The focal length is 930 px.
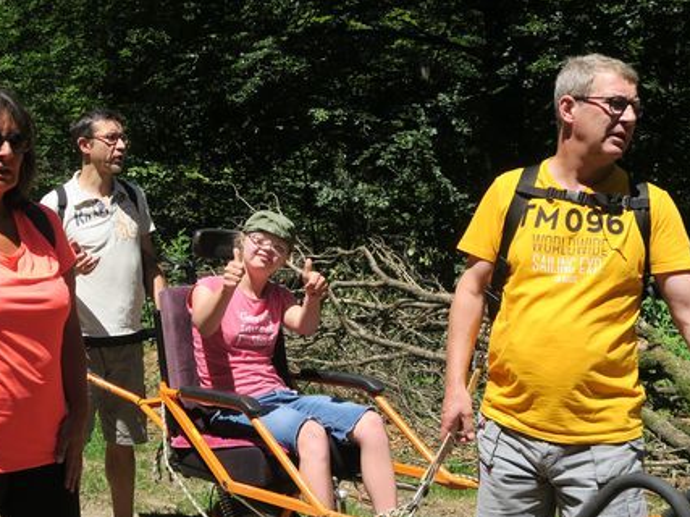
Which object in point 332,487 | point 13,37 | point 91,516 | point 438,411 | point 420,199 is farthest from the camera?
point 13,37

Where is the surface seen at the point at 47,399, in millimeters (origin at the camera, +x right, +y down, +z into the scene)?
(-860, 409, 2646)

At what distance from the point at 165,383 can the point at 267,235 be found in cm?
77

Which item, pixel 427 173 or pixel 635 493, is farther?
pixel 427 173

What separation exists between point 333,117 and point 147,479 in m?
6.69

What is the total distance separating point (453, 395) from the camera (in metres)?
2.95

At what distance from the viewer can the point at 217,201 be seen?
13.1m

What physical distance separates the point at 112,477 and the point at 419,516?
181 centimetres

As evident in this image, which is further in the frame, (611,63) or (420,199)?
(420,199)

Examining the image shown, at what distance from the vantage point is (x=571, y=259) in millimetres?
2781

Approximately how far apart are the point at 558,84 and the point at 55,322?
165 centimetres

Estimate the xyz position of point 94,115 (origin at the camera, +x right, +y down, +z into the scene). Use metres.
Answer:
(-1.21, -0.69, 4.48)

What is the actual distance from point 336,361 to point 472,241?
14.9 ft

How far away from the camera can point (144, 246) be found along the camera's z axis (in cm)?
465

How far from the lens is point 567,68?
113 inches

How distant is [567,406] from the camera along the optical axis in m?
2.75

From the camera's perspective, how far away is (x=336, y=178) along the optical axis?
11.5m

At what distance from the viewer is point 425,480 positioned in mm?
3083

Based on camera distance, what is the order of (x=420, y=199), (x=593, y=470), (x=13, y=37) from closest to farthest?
(x=593, y=470) → (x=420, y=199) → (x=13, y=37)

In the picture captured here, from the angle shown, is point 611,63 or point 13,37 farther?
point 13,37

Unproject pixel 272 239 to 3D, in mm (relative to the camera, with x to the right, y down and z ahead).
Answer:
(-301, -76, 3842)

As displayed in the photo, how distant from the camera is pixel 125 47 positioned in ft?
42.1

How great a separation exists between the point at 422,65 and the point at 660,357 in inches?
271
